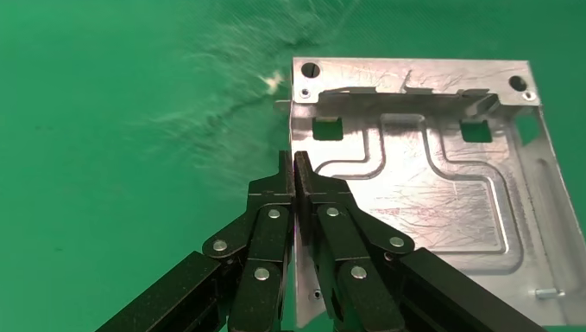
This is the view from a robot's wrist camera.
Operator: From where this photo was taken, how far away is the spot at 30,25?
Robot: It's 198 mm away.
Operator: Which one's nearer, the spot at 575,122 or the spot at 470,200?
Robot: the spot at 470,200
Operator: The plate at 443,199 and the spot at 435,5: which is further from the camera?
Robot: The spot at 435,5 is further.
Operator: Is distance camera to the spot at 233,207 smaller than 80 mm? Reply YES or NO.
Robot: NO
